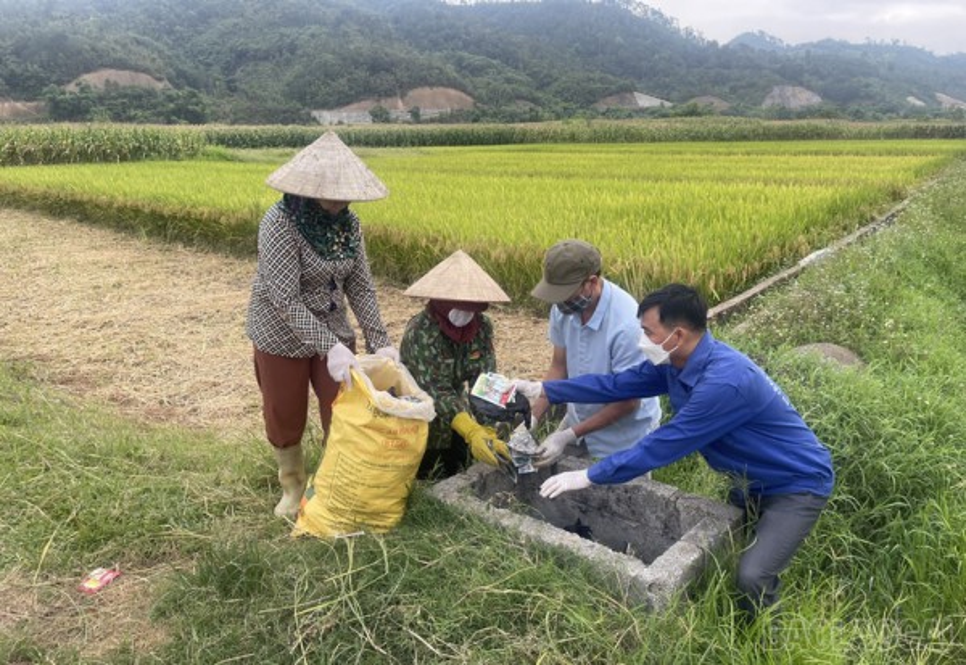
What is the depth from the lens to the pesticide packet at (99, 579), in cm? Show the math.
Opposite edges: (81, 591), (115, 568)
Real size across the line of sight ≈ 14.1 cm
Size in the image = √((115 - 81)² + (591 - 568)²) = 41 px
Focal length ≈ 710 px
Depth = focal length × real size / size in the image = 710 × 14.1 / 41 = 244.2 cm
